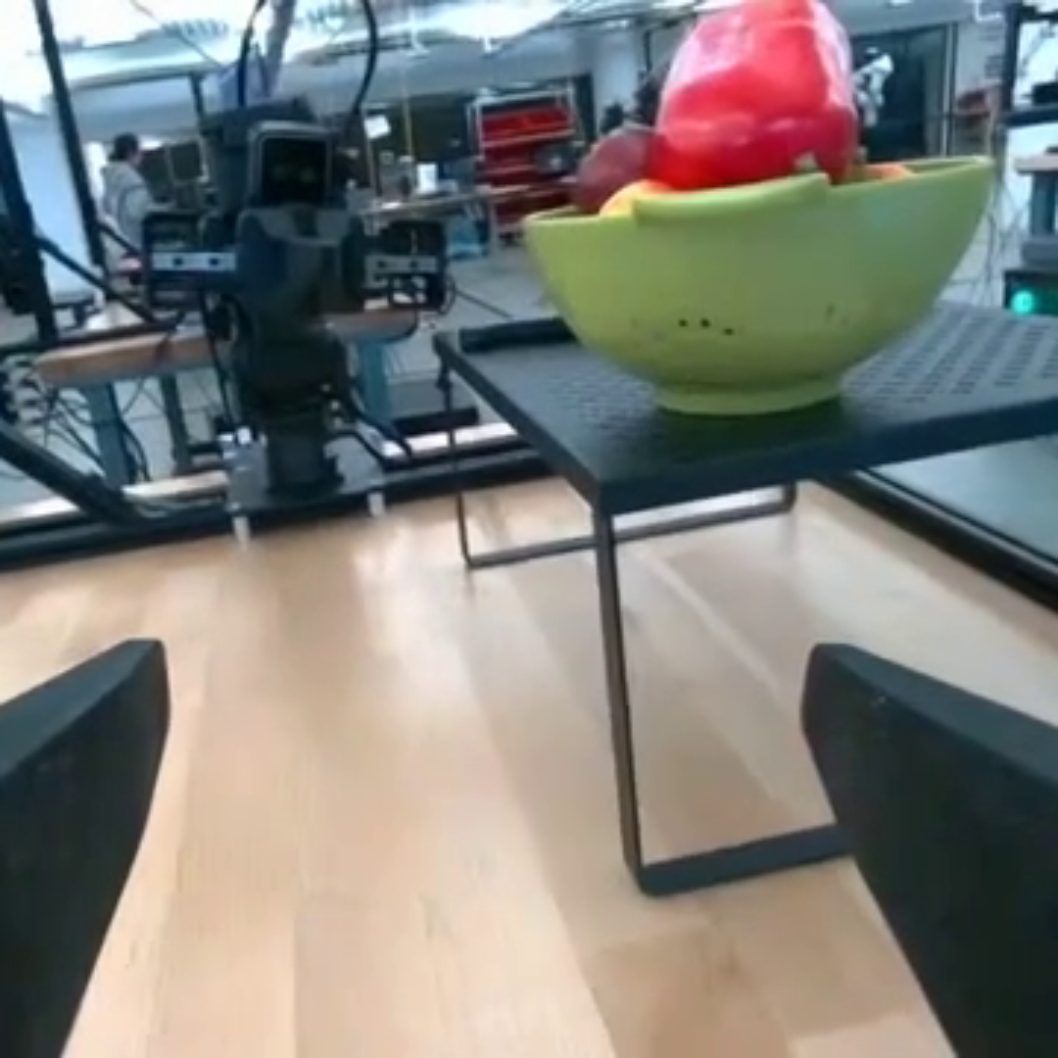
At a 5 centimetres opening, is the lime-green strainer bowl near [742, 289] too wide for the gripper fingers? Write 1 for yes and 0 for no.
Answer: 1
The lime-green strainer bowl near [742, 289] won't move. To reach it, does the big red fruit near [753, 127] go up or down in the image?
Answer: down
